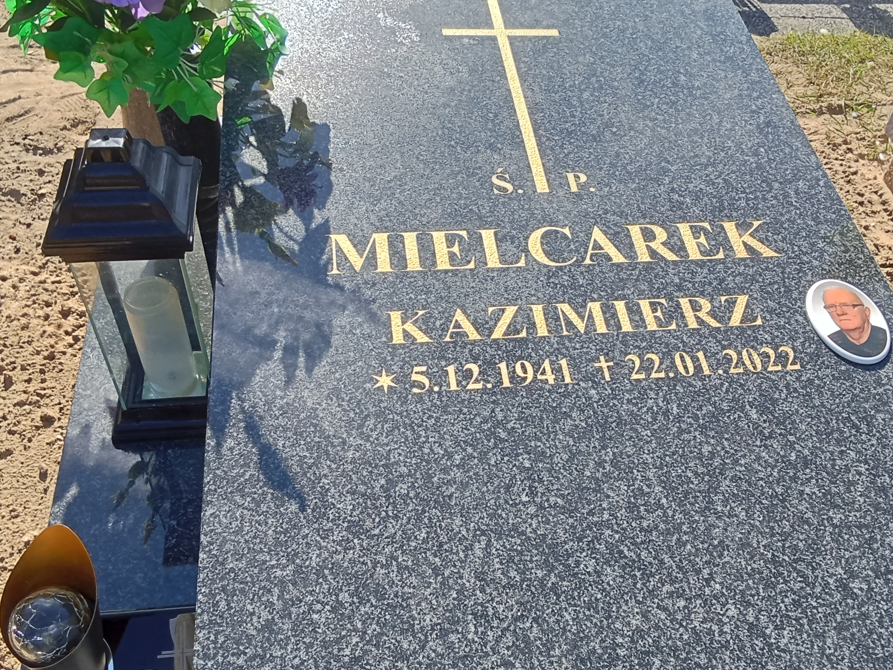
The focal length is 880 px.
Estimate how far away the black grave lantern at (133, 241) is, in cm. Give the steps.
Opposite edges: (113, 128), (143, 441)
Physical span ~ 32.6 cm
Apparent span = sqrt((143 - 113)**2 + (441 - 128)**2) = 314 px
Depth = focal length * physical span / apparent span = 880 * 32.6 / 314 = 91.4 cm
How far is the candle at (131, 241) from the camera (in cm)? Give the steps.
Opposite edges: (115, 128), (142, 441)
Physical span ~ 32.6 cm
Apparent span = sqrt((142 - 115)**2 + (441 - 128)**2) = 314 px
Depth = focal length * physical span / apparent span = 880 * 32.6 / 314 = 91.4 cm
